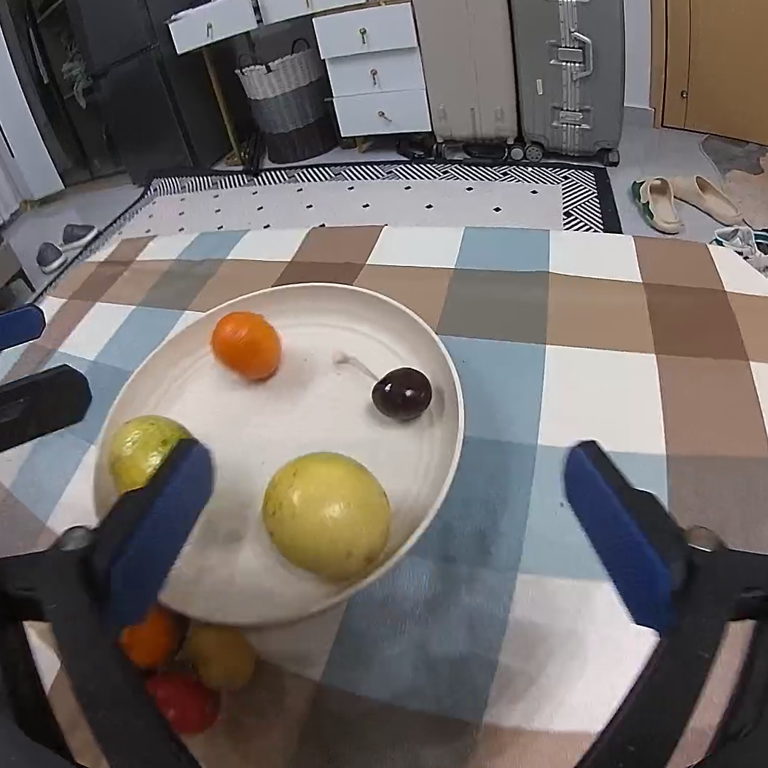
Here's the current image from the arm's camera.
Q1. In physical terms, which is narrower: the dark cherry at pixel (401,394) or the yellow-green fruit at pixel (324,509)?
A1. dark cherry

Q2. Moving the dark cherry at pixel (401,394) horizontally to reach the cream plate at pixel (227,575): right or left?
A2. left

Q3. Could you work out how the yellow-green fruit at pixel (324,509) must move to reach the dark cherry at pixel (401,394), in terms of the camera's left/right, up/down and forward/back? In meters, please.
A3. 0.028 right, then 0.032 up, then 0.060 forward

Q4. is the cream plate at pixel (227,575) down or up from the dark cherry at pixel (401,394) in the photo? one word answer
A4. down

